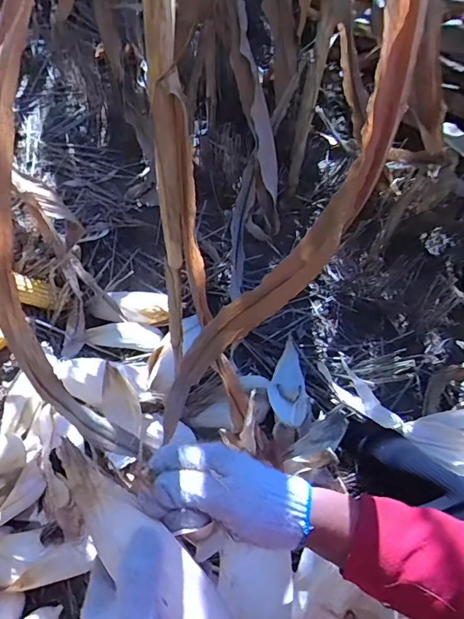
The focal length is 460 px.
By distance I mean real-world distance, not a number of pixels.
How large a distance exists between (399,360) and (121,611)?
2.125 feet

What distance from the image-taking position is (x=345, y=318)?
1.042 metres

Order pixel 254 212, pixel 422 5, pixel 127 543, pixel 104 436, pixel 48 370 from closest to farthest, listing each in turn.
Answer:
pixel 422 5 → pixel 127 543 → pixel 48 370 → pixel 104 436 → pixel 254 212

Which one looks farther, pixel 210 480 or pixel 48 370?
pixel 48 370

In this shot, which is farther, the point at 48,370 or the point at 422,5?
the point at 48,370

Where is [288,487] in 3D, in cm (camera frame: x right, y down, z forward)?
(4.4, 13.9, 35.9)

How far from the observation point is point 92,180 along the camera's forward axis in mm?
1177

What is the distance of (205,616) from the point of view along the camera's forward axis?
13.54 inches

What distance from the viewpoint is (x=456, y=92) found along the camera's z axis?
4.213 feet

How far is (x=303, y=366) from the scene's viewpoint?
0.945 meters

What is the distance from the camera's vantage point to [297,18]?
0.902 meters

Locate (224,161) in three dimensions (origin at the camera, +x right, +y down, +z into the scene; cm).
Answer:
(-1.9, -35.3, 110.0)

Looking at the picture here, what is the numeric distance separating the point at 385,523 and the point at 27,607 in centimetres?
61.1

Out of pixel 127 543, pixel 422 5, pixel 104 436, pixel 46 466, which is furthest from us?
pixel 46 466

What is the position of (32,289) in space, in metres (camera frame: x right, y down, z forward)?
(-0.405, -0.041, 0.933)

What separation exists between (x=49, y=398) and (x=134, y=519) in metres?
0.248

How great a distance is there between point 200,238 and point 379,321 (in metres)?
0.459

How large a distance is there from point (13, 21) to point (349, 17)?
72.0 centimetres

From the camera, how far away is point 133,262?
1.061 m

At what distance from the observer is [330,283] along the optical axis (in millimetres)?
1068

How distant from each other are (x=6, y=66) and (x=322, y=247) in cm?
30.6

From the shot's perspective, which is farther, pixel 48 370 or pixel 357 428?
pixel 357 428

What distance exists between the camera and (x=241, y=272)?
1014 millimetres
